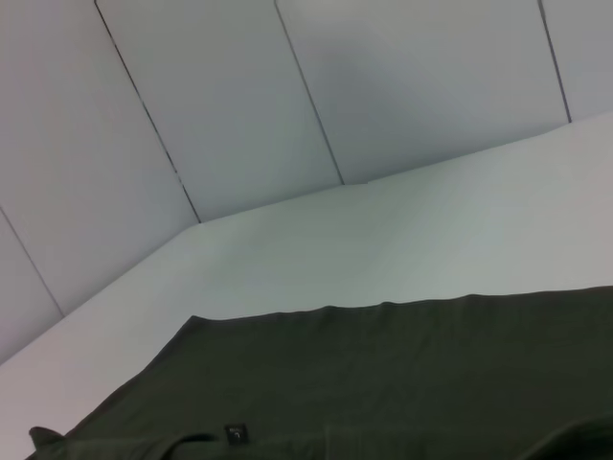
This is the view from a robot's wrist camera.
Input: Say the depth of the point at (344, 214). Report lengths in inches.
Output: The camera is 36.7 inches from the point at (344, 214).
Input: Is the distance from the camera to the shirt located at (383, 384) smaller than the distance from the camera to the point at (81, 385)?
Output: yes
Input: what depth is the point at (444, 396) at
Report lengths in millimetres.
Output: That's 407 millimetres.
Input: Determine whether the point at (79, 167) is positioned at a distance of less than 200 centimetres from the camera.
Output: yes
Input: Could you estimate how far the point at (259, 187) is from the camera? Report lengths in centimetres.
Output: That's 119.2 centimetres.
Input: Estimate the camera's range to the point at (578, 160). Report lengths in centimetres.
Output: The depth is 74.7 centimetres.
